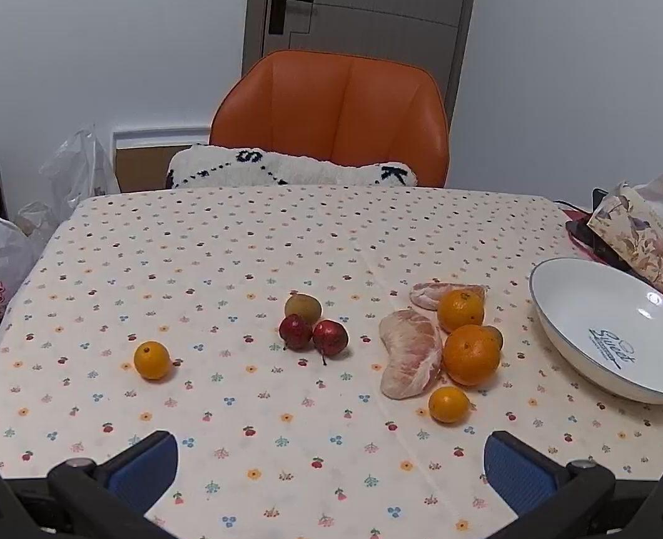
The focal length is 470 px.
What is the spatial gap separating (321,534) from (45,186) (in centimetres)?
188.0

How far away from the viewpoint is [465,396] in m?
0.288

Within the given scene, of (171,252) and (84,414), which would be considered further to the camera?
(171,252)

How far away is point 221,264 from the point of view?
43.0cm

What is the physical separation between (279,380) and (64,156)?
4.726 feet

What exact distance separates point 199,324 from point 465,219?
386 millimetres

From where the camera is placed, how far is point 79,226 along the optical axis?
0.473 m

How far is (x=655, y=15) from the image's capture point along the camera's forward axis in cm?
85.3

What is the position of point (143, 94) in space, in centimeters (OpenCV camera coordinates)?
(-70.1, -67.7, 157.3)

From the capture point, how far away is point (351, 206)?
1.902 feet

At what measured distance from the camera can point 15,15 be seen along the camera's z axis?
1.238 meters

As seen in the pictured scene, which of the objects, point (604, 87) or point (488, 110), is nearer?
point (604, 87)

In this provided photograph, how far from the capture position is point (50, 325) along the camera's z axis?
1.065 feet

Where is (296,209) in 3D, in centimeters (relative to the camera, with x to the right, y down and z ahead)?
(-4.1, -7.2, 55.6)

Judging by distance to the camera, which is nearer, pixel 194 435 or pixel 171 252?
pixel 194 435

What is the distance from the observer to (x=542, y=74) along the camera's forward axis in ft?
4.380

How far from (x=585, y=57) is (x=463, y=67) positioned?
725 millimetres
